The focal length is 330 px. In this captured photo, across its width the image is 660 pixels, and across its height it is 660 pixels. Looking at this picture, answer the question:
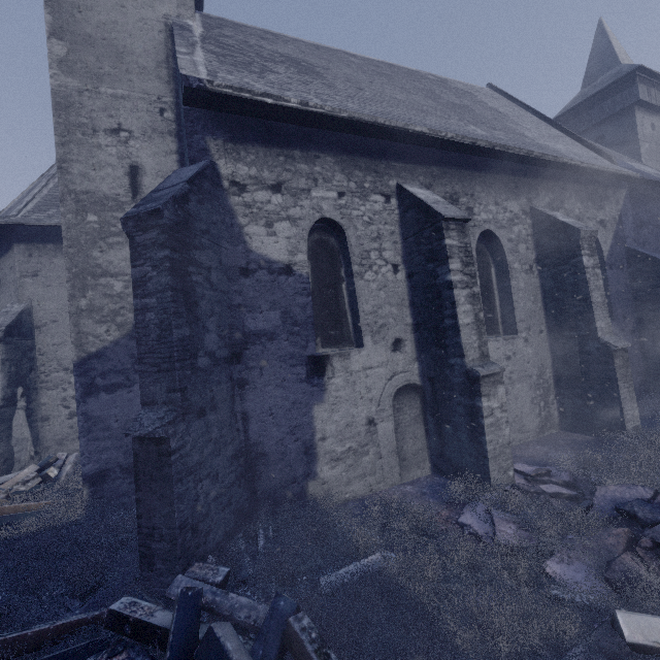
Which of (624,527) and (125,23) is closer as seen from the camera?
(624,527)

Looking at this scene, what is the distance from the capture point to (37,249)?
9.88 meters

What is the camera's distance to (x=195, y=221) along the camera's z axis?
4891 millimetres

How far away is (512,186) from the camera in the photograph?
8.65 metres

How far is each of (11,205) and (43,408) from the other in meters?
7.30

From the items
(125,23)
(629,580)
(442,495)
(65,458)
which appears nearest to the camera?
(629,580)

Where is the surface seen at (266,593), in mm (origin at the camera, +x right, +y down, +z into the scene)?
(-744, 3091, 3871)

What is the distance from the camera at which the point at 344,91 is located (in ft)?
26.9

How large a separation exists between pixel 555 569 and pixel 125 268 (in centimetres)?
874

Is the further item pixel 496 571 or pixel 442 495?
pixel 442 495

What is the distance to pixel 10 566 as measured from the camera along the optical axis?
15.9 ft

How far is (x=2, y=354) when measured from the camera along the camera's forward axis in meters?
8.70

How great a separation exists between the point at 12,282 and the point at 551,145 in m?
16.9

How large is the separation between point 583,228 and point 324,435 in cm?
780

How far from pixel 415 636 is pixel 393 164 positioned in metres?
7.65

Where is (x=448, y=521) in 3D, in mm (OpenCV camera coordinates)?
(1831, 2966, 5117)

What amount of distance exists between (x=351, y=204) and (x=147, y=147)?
491 cm

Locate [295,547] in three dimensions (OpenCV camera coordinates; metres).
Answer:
(-0.48, 3.02, 4.60)

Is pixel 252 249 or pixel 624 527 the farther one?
pixel 252 249

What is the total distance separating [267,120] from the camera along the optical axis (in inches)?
241

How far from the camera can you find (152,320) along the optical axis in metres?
4.33

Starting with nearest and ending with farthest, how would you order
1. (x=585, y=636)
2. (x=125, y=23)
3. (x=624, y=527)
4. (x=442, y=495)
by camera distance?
1. (x=585, y=636)
2. (x=624, y=527)
3. (x=442, y=495)
4. (x=125, y=23)

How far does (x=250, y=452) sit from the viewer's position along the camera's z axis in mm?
5539
